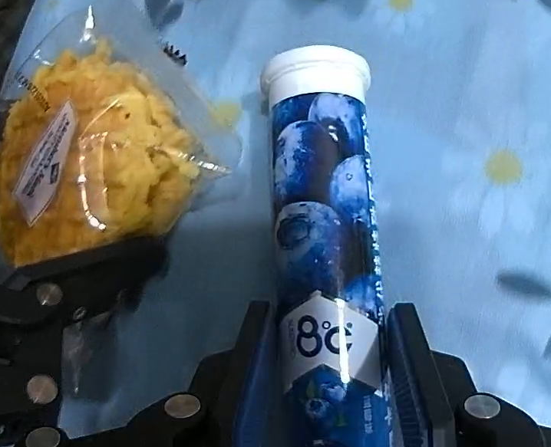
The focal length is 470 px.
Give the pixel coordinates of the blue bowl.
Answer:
not found
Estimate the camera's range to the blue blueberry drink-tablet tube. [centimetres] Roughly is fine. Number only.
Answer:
11
